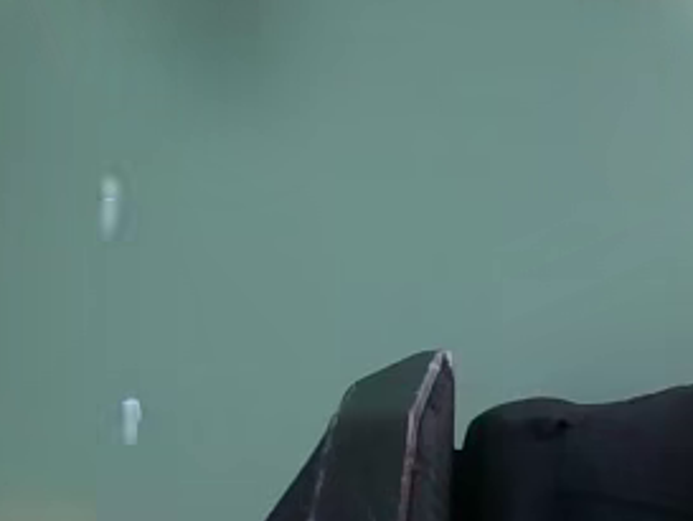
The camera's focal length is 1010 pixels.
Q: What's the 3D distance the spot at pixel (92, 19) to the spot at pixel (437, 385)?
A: Estimated: 122 millimeters.
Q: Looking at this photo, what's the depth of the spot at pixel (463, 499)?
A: Close to 84 millimeters.
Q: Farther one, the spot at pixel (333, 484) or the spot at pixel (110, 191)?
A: The spot at pixel (110, 191), by depth.
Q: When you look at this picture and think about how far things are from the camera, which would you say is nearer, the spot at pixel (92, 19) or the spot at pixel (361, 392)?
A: The spot at pixel (361, 392) is closer to the camera.
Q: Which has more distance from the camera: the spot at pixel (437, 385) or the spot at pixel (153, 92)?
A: I think the spot at pixel (153, 92).
